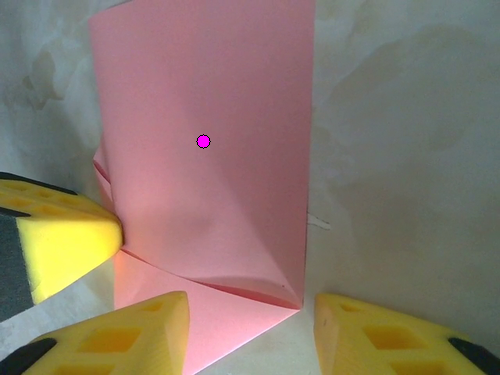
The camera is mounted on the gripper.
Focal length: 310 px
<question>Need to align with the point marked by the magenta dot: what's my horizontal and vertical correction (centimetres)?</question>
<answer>About 1.7cm left and 4.2cm up.</answer>
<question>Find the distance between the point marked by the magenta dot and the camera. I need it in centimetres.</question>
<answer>10.7cm or so.</answer>
